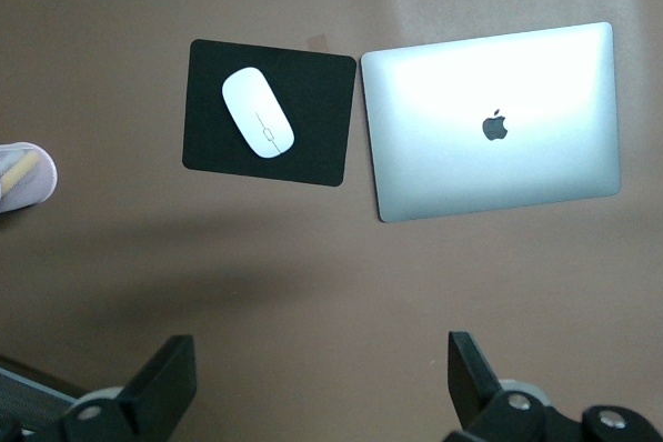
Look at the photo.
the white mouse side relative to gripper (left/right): left
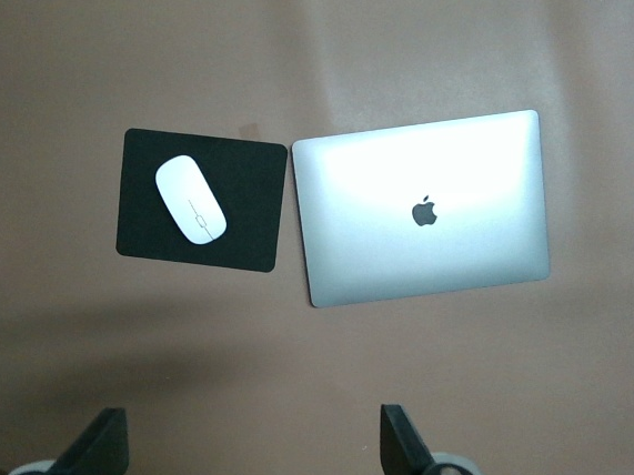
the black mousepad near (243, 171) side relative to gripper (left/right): left
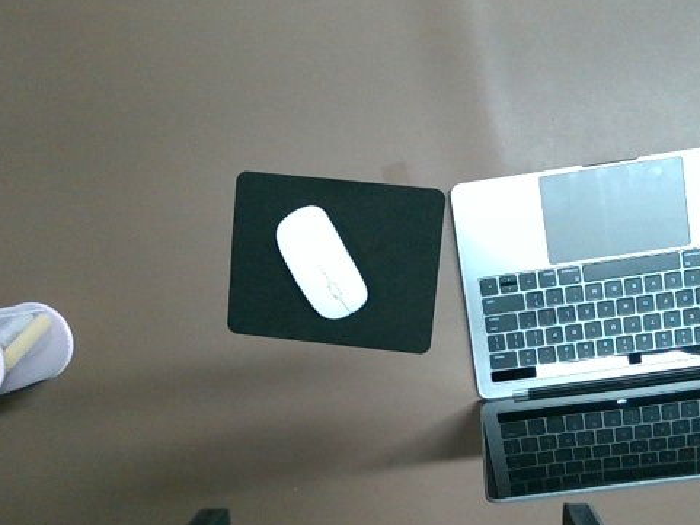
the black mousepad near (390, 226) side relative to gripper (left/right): left
